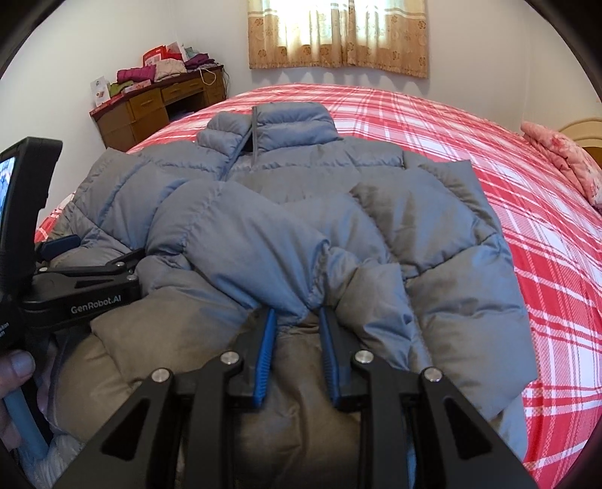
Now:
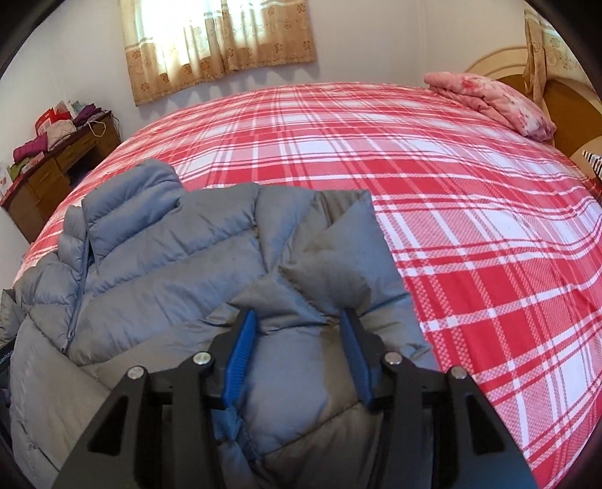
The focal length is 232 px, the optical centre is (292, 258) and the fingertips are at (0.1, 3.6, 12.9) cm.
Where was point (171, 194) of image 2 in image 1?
[332, 132]
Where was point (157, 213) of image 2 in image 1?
[321, 139]
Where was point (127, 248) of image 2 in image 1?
[295, 150]
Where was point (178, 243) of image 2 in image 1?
[350, 158]
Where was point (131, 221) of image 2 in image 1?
[300, 136]
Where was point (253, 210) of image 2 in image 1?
[402, 157]
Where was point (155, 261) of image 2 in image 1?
[327, 162]
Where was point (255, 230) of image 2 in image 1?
[405, 167]
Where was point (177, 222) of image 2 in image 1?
[345, 147]
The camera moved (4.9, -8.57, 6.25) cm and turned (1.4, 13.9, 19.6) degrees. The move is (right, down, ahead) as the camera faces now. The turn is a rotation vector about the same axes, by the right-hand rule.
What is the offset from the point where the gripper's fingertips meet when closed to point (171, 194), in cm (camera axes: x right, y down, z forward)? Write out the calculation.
Same point in image 1: (332, 132)
Lens distortion: too large to triangulate
Estimated depth ≈ 19.3 cm
Right of the camera ≈ -11.5 cm
Down from the camera ≈ -6.0 cm
Offset = (right, down, depth) - fingertips = (-11.5, -6.0, 19.3) - (0.1, 3.6, 12.9) = (-11.6, -9.6, 6.4) cm
Would closing now pinch that exact spot? no
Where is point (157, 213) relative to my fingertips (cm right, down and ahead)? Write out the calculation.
Same point in image 1: (321, 139)
Lens distortion: too large to triangulate
Estimated depth ≈ 17.9 cm
Right of the camera ≈ -12.0 cm
Down from the camera ≈ -4.0 cm
Offset = (right, down, depth) - fingertips = (-12.0, -4.0, 17.9) - (0.1, 3.6, 12.9) = (-12.1, -7.6, 5.0) cm
Would closing now pinch that exact spot? no
